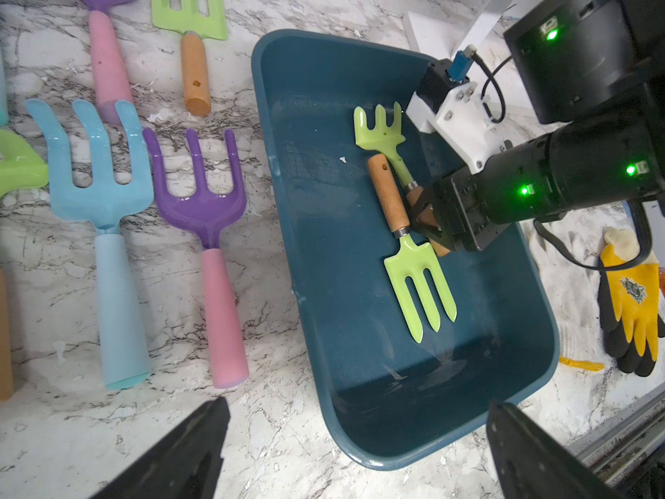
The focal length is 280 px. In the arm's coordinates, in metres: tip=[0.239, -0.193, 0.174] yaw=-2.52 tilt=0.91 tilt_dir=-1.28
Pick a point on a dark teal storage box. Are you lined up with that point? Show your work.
Dark teal storage box: at (333, 259)
Spot straight below the gripper: (283, 388)
Gap right in the image ≈ 0.038 m
Gap up in the image ≈ 0.110 m
Image right, in the arm's axes = (cos(yaw), sin(yaw)) = (cos(-2.52), sin(-2.52)) = (-0.813, -0.582)
Image up, in the arm's axes = (-sin(yaw), cos(yaw)) = (0.582, -0.813)
Move = gap right × image right + gap up × image up = 0.038 × (-0.813, -0.582) + 0.110 × (0.582, -0.813) = (0.033, -0.112) m
New position = tip + move = (0.239, -0.193) + (0.033, -0.112) = (0.272, -0.305) m
Distance to move = √(0.033² + (-0.112)²) = 0.117 m
Lined up (within 0.02 m)? 0.117 ≥ 0.02, so no
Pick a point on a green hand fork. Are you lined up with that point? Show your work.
Green hand fork: at (419, 285)
Spot straight below the gripper: (283, 388)
Gap right in the image ≈ 0.137 m
Gap up in the image ≈ 0.094 m
Image right, in the arm's axes = (cos(yaw), sin(yaw)) = (cos(-2.52), sin(-2.52)) = (-0.813, -0.582)
Image up, in the arm's axes = (-sin(yaw), cos(yaw)) = (0.582, -0.813)
Move = gap right × image right + gap up × image up = 0.137 × (-0.813, -0.582) + 0.094 × (0.582, -0.813) = (-0.057, -0.156) m
New position = tip + move = (0.239, -0.193) + (-0.057, -0.156) = (0.182, -0.349) m
Distance to move = √((-0.057)² + (-0.156)²) = 0.166 m
Lined up (within 0.02 m)? 0.166 ≥ 0.02, so no
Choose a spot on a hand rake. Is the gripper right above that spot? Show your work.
Hand rake: at (378, 130)
Spot straight below the gripper: (283, 388)
Gap right in the image ≈ 0.083 m
Gap up in the image ≈ 0.262 m
Image right, in the arm's axes = (cos(yaw), sin(yaw)) = (cos(-2.52), sin(-2.52)) = (-0.813, -0.582)
Image up, in the arm's axes = (-sin(yaw), cos(yaw)) = (0.582, -0.813)
Move = gap right × image right + gap up × image up = 0.083 × (-0.813, -0.582) + 0.262 × (0.582, -0.813) = (0.085, -0.261) m
New position = tip + move = (0.239, -0.193) + (0.085, -0.261) = (0.324, -0.454) m
Distance to move = √(0.085² + (-0.261)²) = 0.274 m
Lined up (within 0.02 m)? 0.274 ≥ 0.02, so no
